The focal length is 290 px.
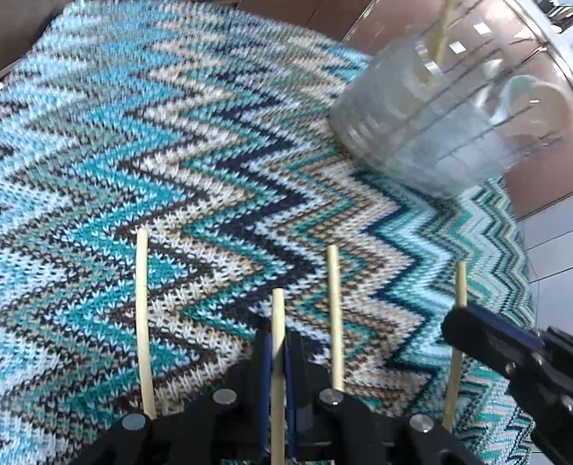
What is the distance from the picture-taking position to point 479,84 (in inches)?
4.90

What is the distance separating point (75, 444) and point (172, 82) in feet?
0.71

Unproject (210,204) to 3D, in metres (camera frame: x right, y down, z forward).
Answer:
(-0.039, -0.015, 0.149)

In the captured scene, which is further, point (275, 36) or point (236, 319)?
point (275, 36)

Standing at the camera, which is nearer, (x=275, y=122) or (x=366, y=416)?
(x=366, y=416)

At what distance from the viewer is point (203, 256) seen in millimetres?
138

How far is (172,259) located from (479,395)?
256 mm

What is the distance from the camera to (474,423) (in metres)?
0.17

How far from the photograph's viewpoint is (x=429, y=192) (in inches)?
8.87

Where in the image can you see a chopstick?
(460, 282)

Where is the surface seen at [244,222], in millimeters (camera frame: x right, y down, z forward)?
(-22, -5, 153)

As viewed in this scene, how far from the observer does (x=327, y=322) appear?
0.493 feet

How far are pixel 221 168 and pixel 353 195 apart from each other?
0.291ft

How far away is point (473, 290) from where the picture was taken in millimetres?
219

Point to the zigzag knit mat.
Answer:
[91,169]

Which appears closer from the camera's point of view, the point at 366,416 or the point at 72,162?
the point at 366,416

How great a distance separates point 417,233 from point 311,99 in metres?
0.13

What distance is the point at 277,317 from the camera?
12.6 cm

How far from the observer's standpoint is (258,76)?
0.20 metres
